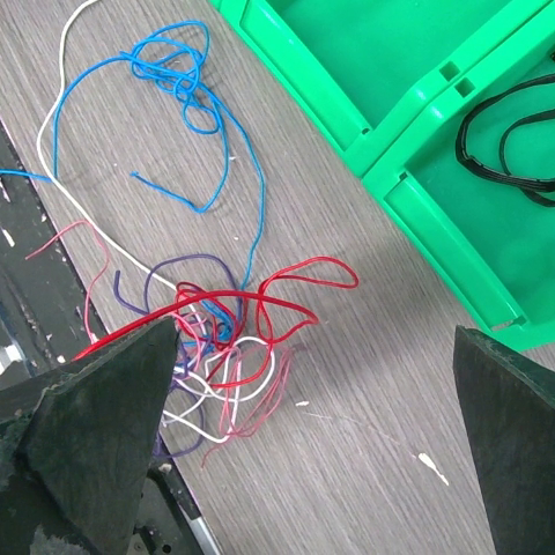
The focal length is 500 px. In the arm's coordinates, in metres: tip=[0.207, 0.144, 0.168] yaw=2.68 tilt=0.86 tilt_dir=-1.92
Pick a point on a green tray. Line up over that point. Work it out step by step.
Green tray: at (548, 271)
Spot straight below the gripper: (347, 299)
Error right in the picture ≈ 0.116 m
Error up in the picture ≈ 0.019 m
Picture right, in the arm's axes = (cos(yaw), sin(yaw)) = (cos(2.68), sin(2.68)) = (-0.895, 0.445)
Picture up, in the arm's axes = (-sin(yaw), cos(yaw)) = (-0.445, -0.895)
Move = error right * picture right + error up * picture up = 0.116 * (-0.895, 0.445) + 0.019 * (-0.445, -0.895) = (-0.112, 0.035) m
Goal = tip + move = (0.207, 0.144) + (-0.112, 0.035) = (0.095, 0.179) m
Length of the move = sqrt((-0.112)^2 + 0.035^2) = 0.117 m
Lined up already (within 0.02 m)? 0.117 >= 0.02, so no
